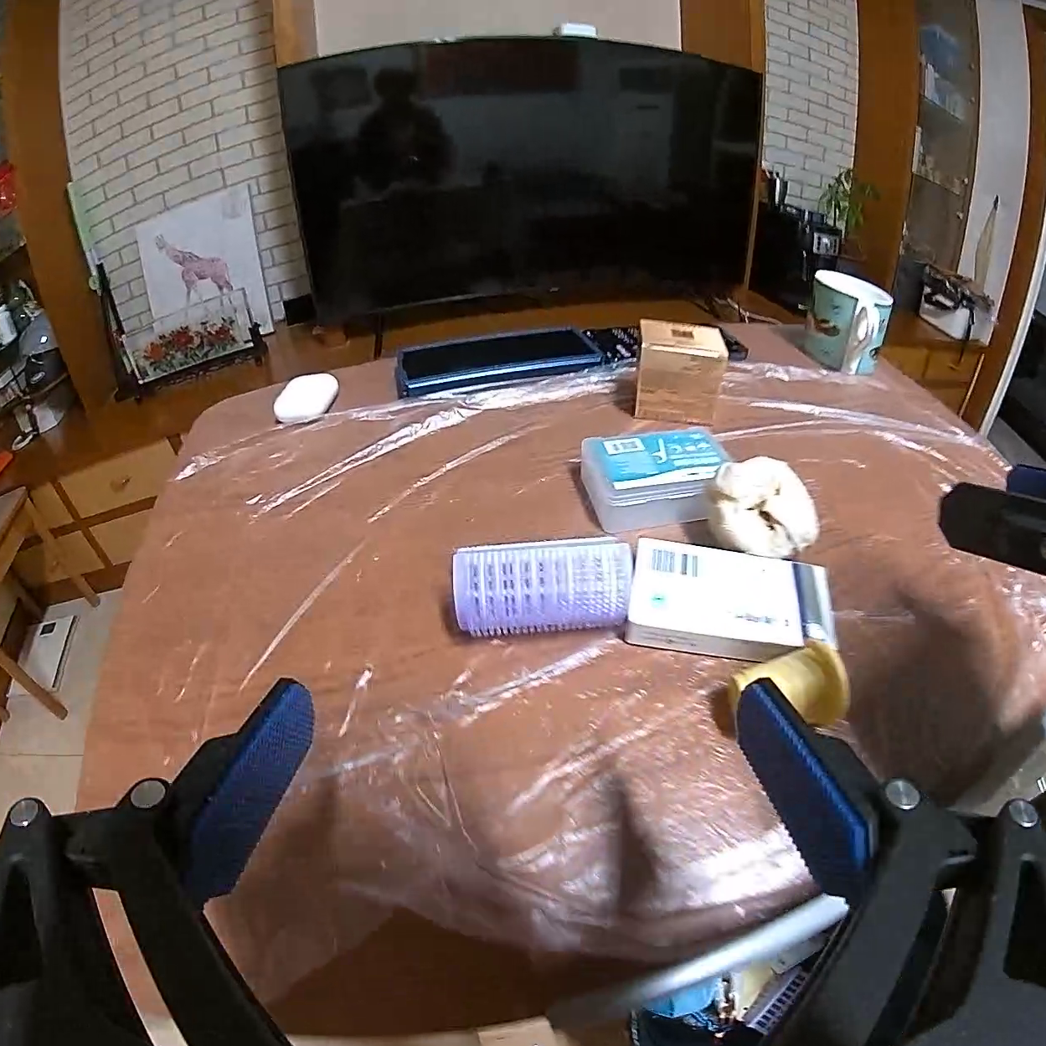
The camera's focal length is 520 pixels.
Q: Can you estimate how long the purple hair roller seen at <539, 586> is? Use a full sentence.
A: The object referred to as the purple hair roller seen at <539, 586> is roughly 0.069 m long.
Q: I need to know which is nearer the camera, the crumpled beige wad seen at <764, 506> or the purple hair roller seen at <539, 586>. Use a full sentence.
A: Comparing the crumpled beige wad seen at <764, 506> and the purple hair roller seen at <539, 586>, the smaller distance from the camera belongs to the purple hair roller.
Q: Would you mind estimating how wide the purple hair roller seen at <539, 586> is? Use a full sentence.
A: Width-wise, the purple hair roller seen at <539, 586> comes in at 0.037 m.
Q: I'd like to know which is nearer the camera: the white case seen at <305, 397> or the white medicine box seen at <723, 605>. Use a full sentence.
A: Between the white case seen at <305, 397> and the white medicine box seen at <723, 605>, the one more in the foreground is the white medicine box.
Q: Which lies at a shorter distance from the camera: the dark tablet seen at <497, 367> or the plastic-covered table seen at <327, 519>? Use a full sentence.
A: Of the plastic-covered table seen at <327, 519> and the dark tablet seen at <497, 367>, the one nearer the lens is the plastic-covered table.
